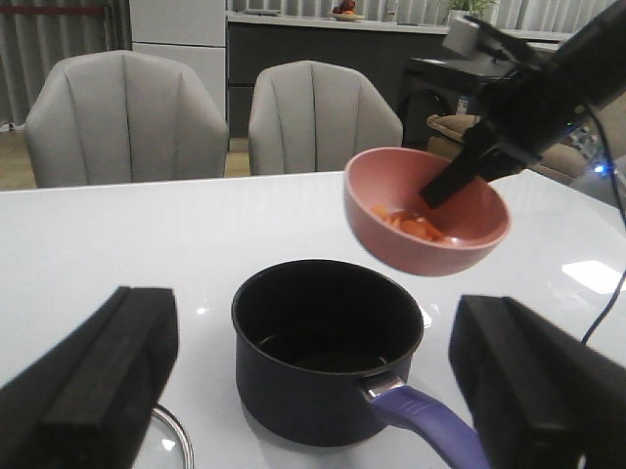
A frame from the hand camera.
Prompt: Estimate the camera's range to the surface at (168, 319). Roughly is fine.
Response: Its depth is about 4in.

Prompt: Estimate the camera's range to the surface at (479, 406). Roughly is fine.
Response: Its depth is about 3in.

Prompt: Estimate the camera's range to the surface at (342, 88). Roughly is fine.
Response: Its depth is about 57in.

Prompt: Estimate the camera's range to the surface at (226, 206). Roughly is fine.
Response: Its depth is about 32in.

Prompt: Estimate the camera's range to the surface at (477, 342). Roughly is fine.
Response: Its depth is about 4in.

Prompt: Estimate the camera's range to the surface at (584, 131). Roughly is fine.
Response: Its depth is about 16in.

